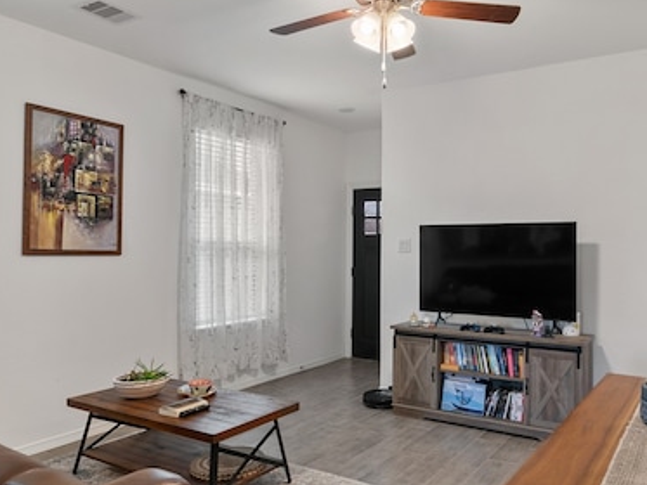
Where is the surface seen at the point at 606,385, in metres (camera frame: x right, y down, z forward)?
(1.14, 0.58, 1.98)

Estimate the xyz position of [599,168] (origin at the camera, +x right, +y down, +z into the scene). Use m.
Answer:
(2.04, -0.55, 3.66)

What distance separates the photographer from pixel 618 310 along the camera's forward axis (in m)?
3.54

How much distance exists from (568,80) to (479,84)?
28.3 inches

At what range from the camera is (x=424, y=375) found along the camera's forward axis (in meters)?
4.03

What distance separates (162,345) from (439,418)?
2.28 m

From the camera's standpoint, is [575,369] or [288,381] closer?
[575,369]

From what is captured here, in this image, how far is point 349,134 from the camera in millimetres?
6536

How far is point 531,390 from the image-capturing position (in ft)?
11.6

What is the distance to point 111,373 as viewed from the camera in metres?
4.14

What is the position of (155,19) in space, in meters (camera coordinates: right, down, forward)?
(-1.02, -1.39, 3.48)

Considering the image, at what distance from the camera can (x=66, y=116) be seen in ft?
12.7

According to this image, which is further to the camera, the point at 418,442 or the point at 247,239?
the point at 247,239

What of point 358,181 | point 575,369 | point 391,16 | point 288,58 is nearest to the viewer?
point 391,16

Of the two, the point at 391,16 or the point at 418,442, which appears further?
the point at 418,442

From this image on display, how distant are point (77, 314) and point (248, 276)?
1.56 meters

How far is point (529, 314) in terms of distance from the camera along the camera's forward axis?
3686mm

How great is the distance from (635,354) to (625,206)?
1.05 m

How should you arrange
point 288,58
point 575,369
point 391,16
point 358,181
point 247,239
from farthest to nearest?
point 358,181
point 247,239
point 288,58
point 575,369
point 391,16

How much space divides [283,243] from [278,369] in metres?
1.30

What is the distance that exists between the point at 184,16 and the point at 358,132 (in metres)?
3.33

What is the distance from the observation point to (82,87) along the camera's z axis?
3.99m

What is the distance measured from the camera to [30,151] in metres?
3.70
